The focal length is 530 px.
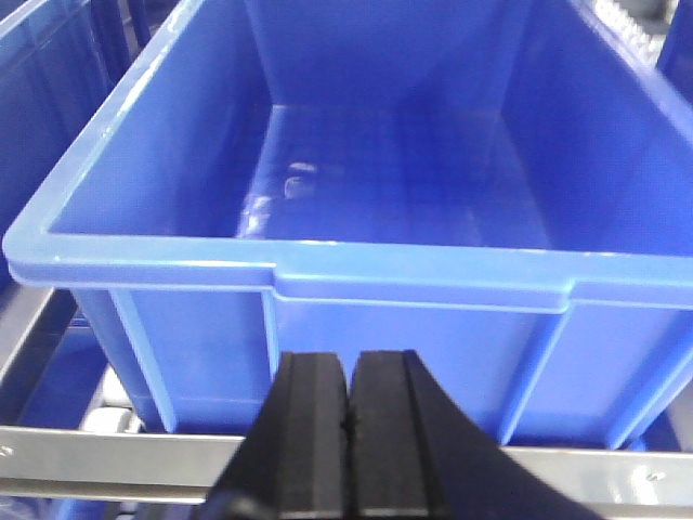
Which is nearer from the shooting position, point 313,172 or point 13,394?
point 13,394

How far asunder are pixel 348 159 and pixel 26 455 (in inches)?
15.67

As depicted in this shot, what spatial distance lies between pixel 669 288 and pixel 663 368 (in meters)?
0.07

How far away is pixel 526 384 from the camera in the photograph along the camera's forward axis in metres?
0.28

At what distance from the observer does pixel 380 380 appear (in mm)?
99

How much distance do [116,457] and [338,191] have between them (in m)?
0.32

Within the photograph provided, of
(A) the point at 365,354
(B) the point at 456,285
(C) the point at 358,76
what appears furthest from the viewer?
(C) the point at 358,76

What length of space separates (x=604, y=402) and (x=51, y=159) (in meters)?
0.48

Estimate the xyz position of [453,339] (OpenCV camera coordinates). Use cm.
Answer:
(5.3, 4.8, 26.4)

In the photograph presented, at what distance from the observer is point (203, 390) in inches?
12.00

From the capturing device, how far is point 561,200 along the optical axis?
47.5 centimetres

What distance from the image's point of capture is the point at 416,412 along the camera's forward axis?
0.290 ft

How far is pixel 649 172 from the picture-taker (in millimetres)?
344

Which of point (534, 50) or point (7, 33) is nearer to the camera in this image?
point (7, 33)

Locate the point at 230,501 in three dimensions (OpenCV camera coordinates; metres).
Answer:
(-0.015, 0.033, 0.069)

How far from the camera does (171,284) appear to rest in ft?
0.74

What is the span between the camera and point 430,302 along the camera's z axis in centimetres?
22.3

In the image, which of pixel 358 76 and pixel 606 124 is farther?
pixel 358 76

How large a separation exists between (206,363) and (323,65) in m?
0.45

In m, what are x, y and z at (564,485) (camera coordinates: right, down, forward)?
(0.141, 0.158, 0.347)

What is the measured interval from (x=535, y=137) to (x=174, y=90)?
356 millimetres

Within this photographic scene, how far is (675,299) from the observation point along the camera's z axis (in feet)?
0.74

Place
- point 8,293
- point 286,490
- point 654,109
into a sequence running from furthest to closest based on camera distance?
point 8,293 → point 654,109 → point 286,490
